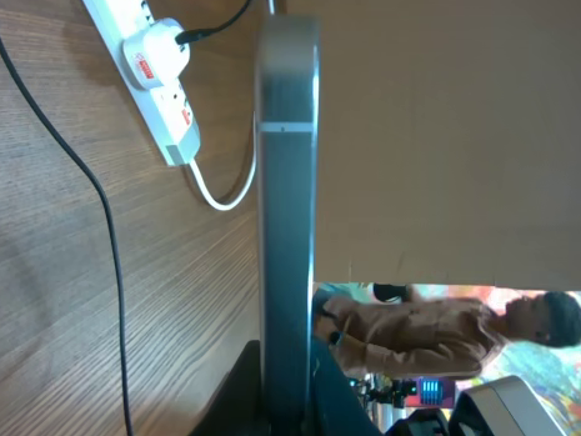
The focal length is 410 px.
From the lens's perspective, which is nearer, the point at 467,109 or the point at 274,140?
the point at 274,140

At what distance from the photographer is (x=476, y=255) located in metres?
0.82

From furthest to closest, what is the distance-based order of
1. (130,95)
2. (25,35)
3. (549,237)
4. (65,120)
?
(549,237) > (130,95) > (65,120) > (25,35)

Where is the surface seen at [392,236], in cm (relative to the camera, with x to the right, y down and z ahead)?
(21.1, 3.9, 83.3)

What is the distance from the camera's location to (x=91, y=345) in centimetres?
35.4

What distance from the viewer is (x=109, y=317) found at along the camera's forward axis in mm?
373

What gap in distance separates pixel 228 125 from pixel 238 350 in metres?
0.35

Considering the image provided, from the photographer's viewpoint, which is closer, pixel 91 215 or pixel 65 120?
pixel 65 120

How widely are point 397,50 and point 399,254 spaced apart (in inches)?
15.66

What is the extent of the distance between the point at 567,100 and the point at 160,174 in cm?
71.3

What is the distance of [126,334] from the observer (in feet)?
1.29

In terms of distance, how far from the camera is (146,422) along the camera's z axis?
16.82 inches

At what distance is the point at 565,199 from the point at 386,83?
15.94 inches

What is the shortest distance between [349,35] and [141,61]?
50.7 cm

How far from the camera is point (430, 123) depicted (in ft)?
2.49

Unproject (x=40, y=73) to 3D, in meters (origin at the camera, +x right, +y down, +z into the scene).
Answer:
(-0.187, -0.109, 0.300)

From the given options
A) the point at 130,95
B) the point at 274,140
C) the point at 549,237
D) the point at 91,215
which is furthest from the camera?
the point at 549,237

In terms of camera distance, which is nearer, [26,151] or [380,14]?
[26,151]

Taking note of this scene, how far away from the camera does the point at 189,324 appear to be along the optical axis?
50.2cm

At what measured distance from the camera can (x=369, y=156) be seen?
79.2 cm

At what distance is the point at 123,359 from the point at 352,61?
2.067 ft

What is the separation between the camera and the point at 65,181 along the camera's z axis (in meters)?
0.32

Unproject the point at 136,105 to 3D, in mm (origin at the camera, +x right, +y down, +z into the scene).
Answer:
(-153, -112, 401)
